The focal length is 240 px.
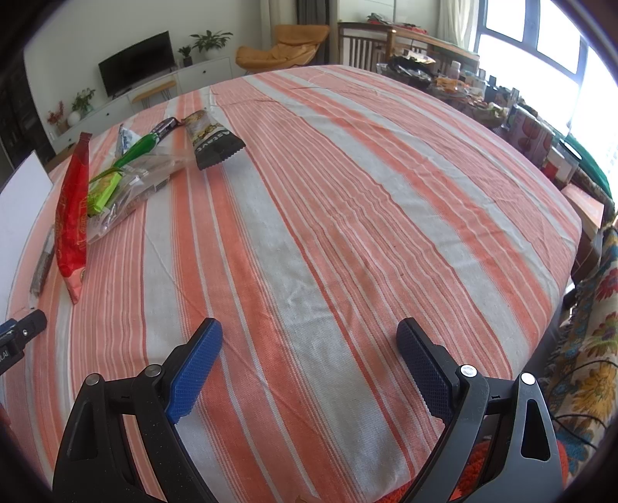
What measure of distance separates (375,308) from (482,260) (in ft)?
0.309

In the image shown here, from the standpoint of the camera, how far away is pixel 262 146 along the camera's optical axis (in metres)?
0.222

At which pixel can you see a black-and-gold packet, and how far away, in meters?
(211, 141), 0.187 meters

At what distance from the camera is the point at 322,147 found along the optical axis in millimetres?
217

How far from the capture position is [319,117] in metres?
0.263

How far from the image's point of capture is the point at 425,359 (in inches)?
3.07

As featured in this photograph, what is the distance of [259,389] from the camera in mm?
99

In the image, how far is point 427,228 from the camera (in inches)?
6.05

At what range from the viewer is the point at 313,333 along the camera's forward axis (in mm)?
115

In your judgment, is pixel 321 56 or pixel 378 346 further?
pixel 321 56

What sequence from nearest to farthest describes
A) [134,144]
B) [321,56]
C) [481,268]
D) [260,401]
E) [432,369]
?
[432,369] < [260,401] < [481,268] < [134,144] < [321,56]

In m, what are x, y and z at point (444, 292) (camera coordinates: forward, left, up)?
(0.124, -0.083, -0.022)

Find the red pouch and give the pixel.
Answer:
(72, 209)

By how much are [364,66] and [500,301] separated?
224.8 centimetres

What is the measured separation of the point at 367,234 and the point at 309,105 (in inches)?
9.82

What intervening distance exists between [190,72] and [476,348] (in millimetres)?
2897

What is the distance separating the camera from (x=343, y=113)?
27.3 centimetres

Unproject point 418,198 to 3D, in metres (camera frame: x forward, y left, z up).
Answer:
(0.172, -0.090, 0.046)

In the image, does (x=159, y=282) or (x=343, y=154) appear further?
(x=343, y=154)
